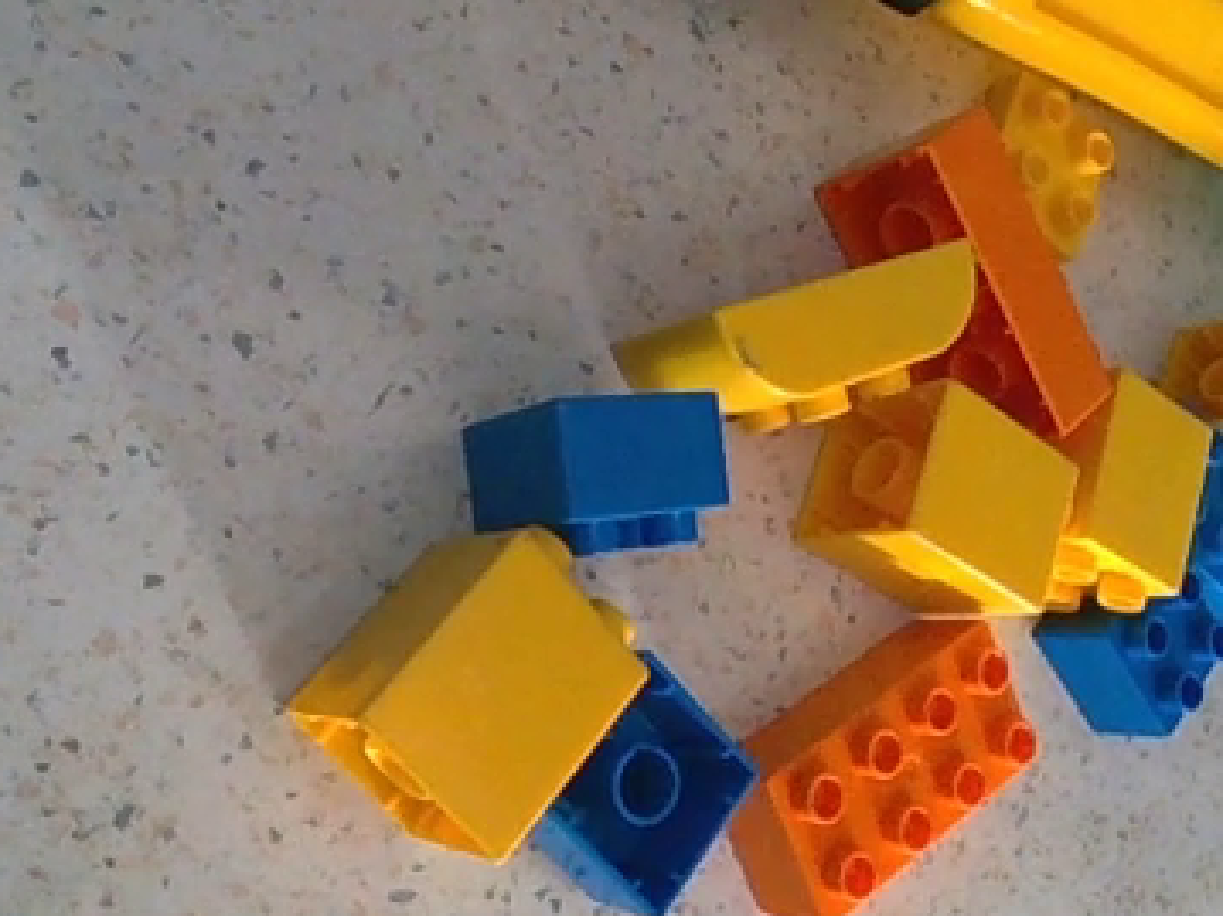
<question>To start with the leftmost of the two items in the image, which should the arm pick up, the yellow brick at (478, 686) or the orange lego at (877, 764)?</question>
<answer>The yellow brick</answer>
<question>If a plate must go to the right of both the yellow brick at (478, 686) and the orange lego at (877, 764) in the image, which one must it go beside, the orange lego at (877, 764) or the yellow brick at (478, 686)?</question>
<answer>The orange lego</answer>
